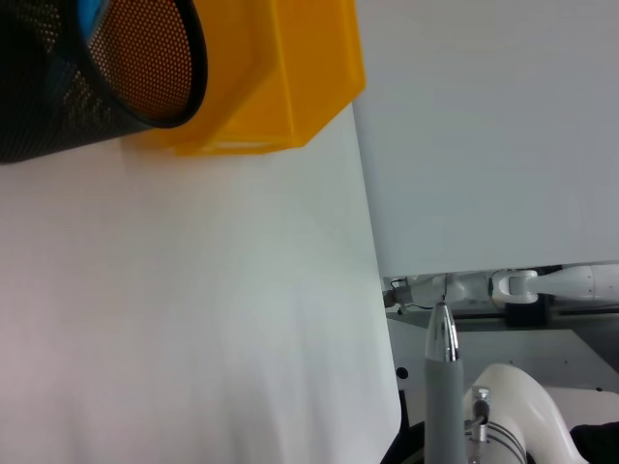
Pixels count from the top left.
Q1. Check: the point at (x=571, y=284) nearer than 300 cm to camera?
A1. Yes

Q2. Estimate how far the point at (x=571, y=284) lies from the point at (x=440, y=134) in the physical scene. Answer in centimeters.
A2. Around 120.8 cm.

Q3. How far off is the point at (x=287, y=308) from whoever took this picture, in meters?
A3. About 0.545 m from the camera.

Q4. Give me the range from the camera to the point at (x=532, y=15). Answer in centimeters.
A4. I'd estimate 67.2 cm.

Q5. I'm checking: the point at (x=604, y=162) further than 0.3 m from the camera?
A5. Yes

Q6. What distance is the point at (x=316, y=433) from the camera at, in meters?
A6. It's 0.570 m away.

